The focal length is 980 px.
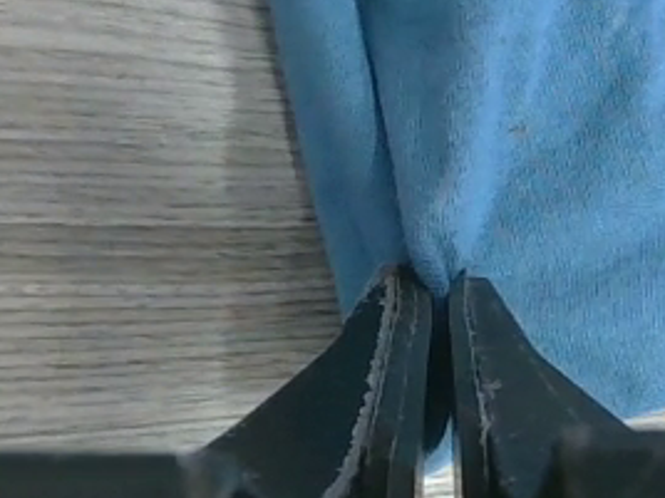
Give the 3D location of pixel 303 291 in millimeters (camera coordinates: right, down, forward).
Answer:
(-4, 7, 168)

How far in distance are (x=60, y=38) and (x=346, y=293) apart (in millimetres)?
57

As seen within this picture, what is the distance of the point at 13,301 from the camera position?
149 millimetres

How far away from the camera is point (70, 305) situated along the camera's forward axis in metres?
0.153

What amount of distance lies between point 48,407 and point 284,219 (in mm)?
46

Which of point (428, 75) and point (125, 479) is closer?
point (125, 479)

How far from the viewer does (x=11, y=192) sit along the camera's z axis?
0.479 feet

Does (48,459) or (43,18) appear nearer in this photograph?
(48,459)

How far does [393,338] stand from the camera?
11.3cm

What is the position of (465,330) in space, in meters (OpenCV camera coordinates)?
(0.016, 0.010, 0.115)

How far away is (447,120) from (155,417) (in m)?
0.066

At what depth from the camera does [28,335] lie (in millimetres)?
151

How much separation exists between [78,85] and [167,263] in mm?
31

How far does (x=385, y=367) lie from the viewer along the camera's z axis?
0.103 meters

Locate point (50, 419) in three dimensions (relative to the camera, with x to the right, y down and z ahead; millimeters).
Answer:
(-42, 26, 155)

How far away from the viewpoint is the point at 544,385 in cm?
9.6

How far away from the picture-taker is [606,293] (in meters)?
0.162

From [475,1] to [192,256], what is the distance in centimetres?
6.0

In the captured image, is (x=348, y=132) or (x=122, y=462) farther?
(x=348, y=132)

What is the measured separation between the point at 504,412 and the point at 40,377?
0.087m

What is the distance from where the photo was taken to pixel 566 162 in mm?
155
